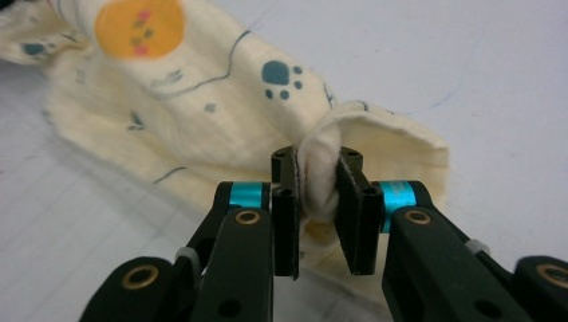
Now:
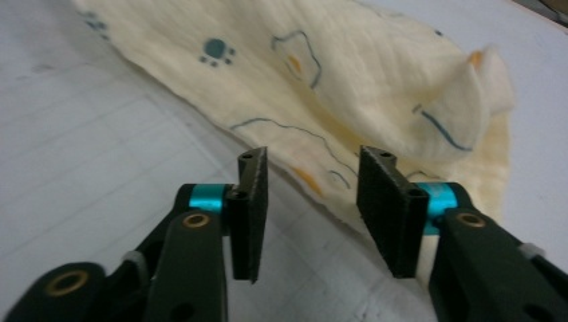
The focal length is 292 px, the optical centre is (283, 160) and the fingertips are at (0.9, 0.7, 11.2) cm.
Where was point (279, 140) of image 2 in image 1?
[200, 187]
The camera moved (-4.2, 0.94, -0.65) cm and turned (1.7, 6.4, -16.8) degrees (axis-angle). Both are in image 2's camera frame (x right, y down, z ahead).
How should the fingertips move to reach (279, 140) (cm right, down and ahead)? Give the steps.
Same point in image 1: (200, 187)
Lens distortion: small
With the camera's turn undone = (200, 187) rotated by (-1.7, -6.4, 16.8) degrees = (158, 166)
Shift in x = 158 - 279 = -121 px
Pixels from centre = 158 - 283 = -125 px
Depth = (focal length * move right - pixels from centre * move ahead) / shift = (292 * (-4.2) - (-125) * (-0.65)) / (-121) = (-1226.4 - 81.25) / (-121) = -1307.65 / (-121) = 10.8 cm
Right of the camera = (x - centre x) * depth / focal length = (279 - 283) * 10.8 / 292 = -0.1 cm
Down from the camera = (y - centre y) * depth / focal length = (140 - 160) * 10.8 / 292 = -0.7 cm
From the fingertips = (right, down, depth) - fingertips = (-0.1, -0.7, 10.8) - (0.9, 0.7, 11.2) = (-1.0, -1.4, -0.4) cm
Between the fingers? maybe
